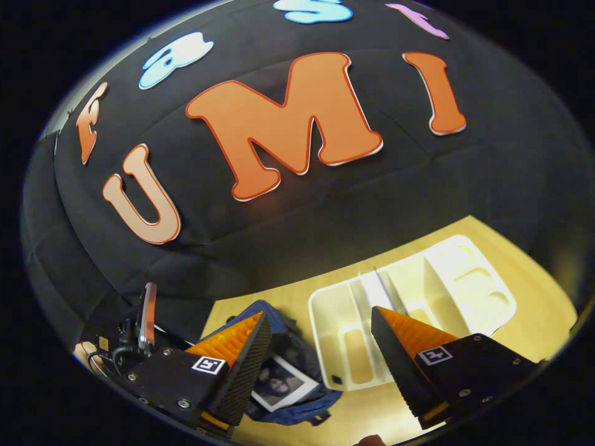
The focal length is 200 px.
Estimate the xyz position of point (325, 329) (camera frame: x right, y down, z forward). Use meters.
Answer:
(0.054, 0.248, 0.354)

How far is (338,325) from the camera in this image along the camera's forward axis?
1.338ft

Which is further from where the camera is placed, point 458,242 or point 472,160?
point 472,160

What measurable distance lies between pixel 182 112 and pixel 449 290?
67.0 centimetres

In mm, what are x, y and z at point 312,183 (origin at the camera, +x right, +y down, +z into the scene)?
(33, -102, 447)

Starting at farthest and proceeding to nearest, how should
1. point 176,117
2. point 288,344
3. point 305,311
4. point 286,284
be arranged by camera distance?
point 286,284, point 305,311, point 288,344, point 176,117

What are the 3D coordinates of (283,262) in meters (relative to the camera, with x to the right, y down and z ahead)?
(-0.042, 0.134, 0.580)

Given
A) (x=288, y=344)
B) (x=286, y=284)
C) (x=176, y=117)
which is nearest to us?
(x=176, y=117)

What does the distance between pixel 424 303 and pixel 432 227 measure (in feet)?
1.021

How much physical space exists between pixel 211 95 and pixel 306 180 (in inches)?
12.46

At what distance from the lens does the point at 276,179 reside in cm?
43.0

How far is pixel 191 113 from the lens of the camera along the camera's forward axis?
324mm

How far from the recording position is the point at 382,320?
112 millimetres

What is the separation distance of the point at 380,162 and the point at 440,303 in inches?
15.44

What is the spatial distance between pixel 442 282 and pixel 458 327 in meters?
0.119

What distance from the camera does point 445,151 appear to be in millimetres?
417

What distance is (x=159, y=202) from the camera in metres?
0.437

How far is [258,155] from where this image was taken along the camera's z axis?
39.8 centimetres

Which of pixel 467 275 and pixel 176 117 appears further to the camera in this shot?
pixel 176 117

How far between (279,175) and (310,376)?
0.508m

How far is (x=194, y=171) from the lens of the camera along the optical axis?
401 mm

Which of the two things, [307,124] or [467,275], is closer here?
[467,275]

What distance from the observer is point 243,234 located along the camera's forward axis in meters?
0.511
